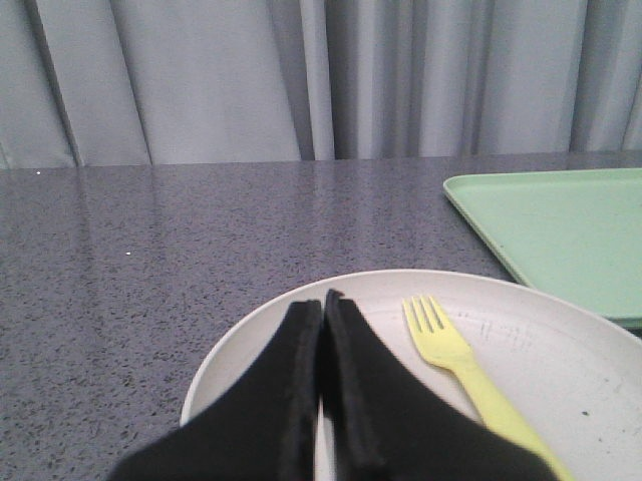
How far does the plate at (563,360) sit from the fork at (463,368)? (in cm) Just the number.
4.9
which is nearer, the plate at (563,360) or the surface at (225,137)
plate at (563,360)
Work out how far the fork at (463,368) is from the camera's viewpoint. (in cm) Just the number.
24.1
